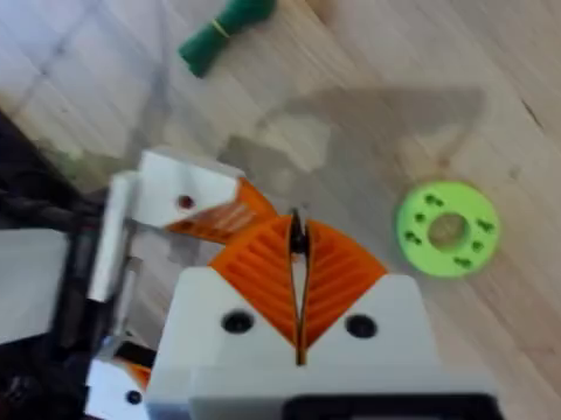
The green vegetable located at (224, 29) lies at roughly 14 inches from the camera.
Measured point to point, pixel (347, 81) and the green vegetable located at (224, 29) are 5 inches apart.
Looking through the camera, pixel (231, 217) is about 9 inches away.
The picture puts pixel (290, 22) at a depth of 15 inches.
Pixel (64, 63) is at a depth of 16 inches.
